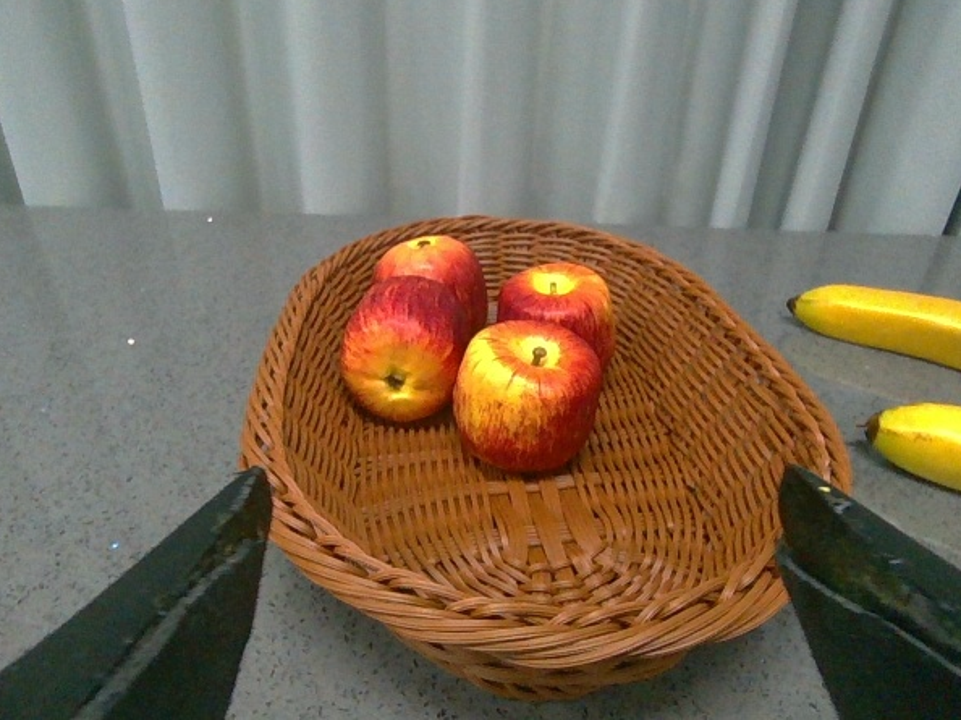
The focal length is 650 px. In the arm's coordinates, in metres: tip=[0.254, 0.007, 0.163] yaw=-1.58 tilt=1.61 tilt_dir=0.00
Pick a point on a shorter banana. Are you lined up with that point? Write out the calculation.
Shorter banana: pixel (926, 437)
Going straight down, the gripper lands: below the image
Offset right in the image ~ 0.227 m
Offset up in the image ~ 0.180 m
Image right, in the arm's axes = (cos(yaw), sin(yaw)) = (cos(-1.58), sin(-1.58)) = (-0.009, -1.000)
Image up, in the arm's axes = (-sin(yaw), cos(yaw)) = (1.000, -0.009)
Move = offset right * image right + offset up * image up = 0.227 * (-0.009, -1.000) + 0.180 * (1.000, -0.009) = (0.178, -0.229) m
Goal = tip + move = (0.254, 0.007) + (0.178, -0.229) = (0.432, -0.222) m
Length of the move = sqrt(0.178**2 + (-0.229)**2) = 0.290 m
Lined up (within 0.02 m)? 0.290 >= 0.02, so no
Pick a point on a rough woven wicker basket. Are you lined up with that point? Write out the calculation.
Rough woven wicker basket: pixel (570, 583)
Going straight down, the gripper lands: below the image
Offset right in the image ~ 0.039 m
Offset up in the image ~ 0.100 m
Image right, in the arm's axes = (cos(yaw), sin(yaw)) = (cos(-1.58), sin(-1.58)) = (-0.009, -1.000)
Image up, in the arm's axes = (-sin(yaw), cos(yaw)) = (1.000, -0.009)
Move = offset right * image right + offset up * image up = 0.039 * (-0.009, -1.000) + 0.100 * (1.000, -0.009) = (0.100, -0.040) m
Goal = tip + move = (0.254, 0.007) + (0.100, -0.040) = (0.354, -0.033) m
Length of the move = sqrt(0.100**2 + (-0.040)**2) = 0.108 m
Lined up (within 0.02 m)? 0.108 >= 0.02, so no
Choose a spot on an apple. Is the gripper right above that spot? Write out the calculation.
Apple: pixel (529, 379)
Going straight down, the gripper lands: below the image
Offset right in the image ~ 0.025 m
Offset up in the image ~ 0.158 m
Image right, in the arm's axes = (cos(yaw), sin(yaw)) = (cos(-1.58), sin(-1.58)) = (-0.009, -1.000)
Image up, in the arm's axes = (-sin(yaw), cos(yaw)) = (1.000, -0.009)
Move = offset right * image right + offset up * image up = 0.025 * (-0.009, -1.000) + 0.158 * (1.000, -0.009) = (0.158, -0.026) m
Goal = tip + move = (0.254, 0.007) + (0.158, -0.026) = (0.412, -0.019) m
Length of the move = sqrt(0.158**2 + (-0.026)**2) = 0.160 m
Lined up (within 0.02 m)? 0.160 >= 0.02, so no
